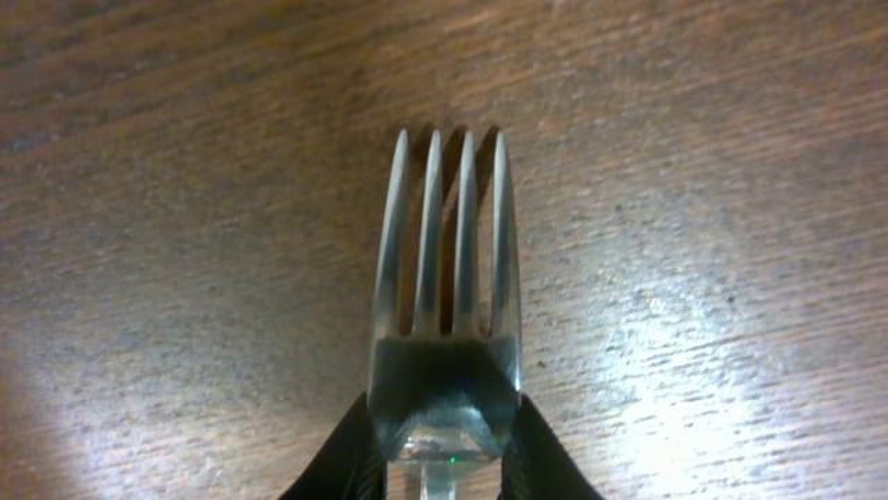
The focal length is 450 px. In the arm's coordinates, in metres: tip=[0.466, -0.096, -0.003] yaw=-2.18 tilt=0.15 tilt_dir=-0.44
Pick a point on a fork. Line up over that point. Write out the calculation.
Fork: pixel (446, 374)
Where the gripper would land: (439, 405)
Gap right in the picture ≈ 0.002 m
Gap up in the picture ≈ 0.018 m
Picture right, in the arm's axes = (cos(yaw), sin(yaw)) = (cos(-2.18), sin(-2.18)) = (-0.572, -0.820)
Picture up, in the arm's axes = (-sin(yaw), cos(yaw)) = (0.820, -0.572)
Move = gap right * picture right + gap up * picture up = 0.002 * (-0.572, -0.820) + 0.018 * (0.820, -0.572) = (0.014, -0.012) m
Target = tip + move = (0.466, -0.096) + (0.014, -0.012) = (0.480, -0.108) m
Distance to move = sqrt(0.014^2 + (-0.012)^2) = 0.018 m
Lined up before the move (within 0.02 m)? 0.018 < 0.02, so yes
